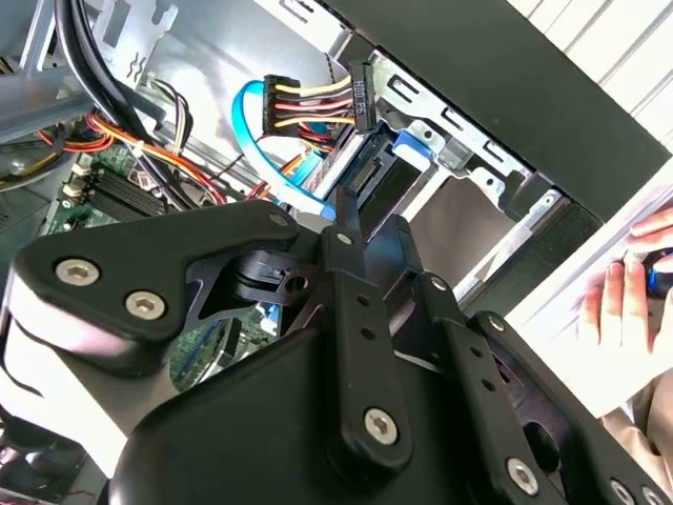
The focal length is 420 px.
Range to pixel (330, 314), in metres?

About 0.087 m.

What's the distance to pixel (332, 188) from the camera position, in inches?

Roughly 7.7 in from the viewpoint.

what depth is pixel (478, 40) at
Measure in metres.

Its depth is about 0.143 m.

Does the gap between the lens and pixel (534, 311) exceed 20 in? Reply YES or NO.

NO.

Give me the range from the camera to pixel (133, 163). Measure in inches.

12.7 in from the camera.

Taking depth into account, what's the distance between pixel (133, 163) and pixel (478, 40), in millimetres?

Approximately 275 mm.

